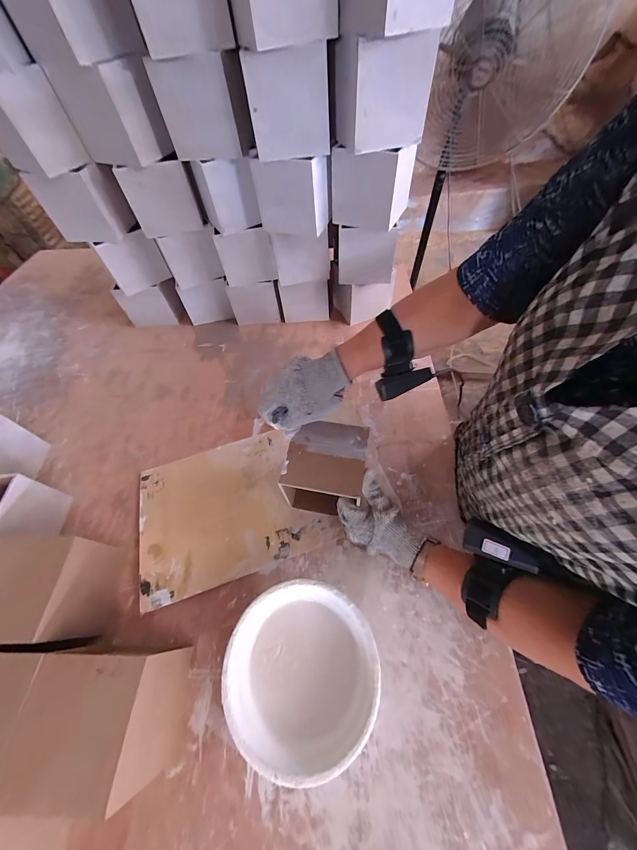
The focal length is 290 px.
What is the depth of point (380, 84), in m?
0.363
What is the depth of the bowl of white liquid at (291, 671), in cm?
35.3
